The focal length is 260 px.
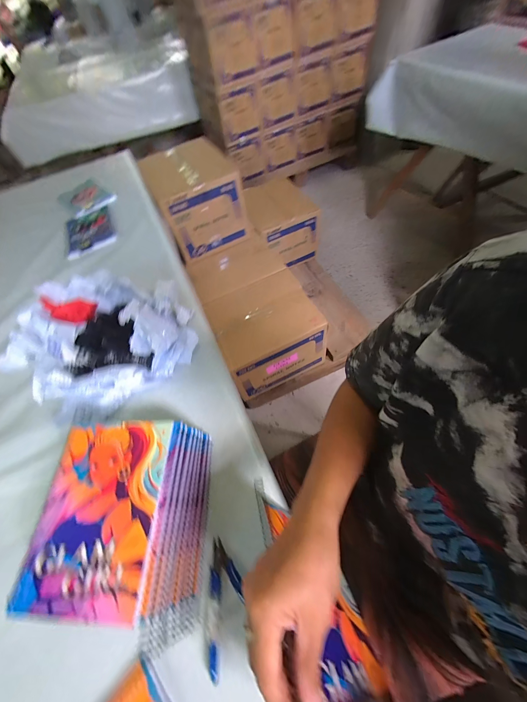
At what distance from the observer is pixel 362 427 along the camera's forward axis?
0.981 feet

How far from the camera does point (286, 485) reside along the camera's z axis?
48.2 cm

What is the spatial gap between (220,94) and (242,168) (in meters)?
0.601

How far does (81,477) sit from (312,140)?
2.626 metres

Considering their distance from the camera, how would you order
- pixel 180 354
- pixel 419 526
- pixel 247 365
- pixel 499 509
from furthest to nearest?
pixel 247 365, pixel 180 354, pixel 419 526, pixel 499 509

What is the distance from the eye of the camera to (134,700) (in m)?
0.281

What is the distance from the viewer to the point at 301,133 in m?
2.022

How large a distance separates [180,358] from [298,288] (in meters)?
0.645

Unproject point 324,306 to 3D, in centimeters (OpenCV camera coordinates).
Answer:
(31.3, -23.0, 131.4)

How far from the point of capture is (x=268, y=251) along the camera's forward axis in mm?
1309

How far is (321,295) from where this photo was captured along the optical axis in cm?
138.4

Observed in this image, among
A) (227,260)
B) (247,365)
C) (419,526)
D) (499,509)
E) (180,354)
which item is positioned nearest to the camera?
(499,509)

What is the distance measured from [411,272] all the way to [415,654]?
156.7 centimetres

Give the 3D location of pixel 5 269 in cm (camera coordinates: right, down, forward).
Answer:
(-88.7, -28.1, 88.0)

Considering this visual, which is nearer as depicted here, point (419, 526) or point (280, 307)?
point (419, 526)

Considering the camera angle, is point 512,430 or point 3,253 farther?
point 3,253

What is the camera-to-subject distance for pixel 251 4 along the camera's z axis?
4.084 feet

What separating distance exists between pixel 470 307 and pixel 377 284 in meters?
1.541

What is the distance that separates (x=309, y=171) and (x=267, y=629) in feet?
8.834

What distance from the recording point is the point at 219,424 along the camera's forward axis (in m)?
0.435

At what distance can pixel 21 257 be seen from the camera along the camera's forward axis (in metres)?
0.867

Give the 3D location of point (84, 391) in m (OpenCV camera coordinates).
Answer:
(-0.305, 0.069, 0.437)

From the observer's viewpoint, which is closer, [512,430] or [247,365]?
[512,430]
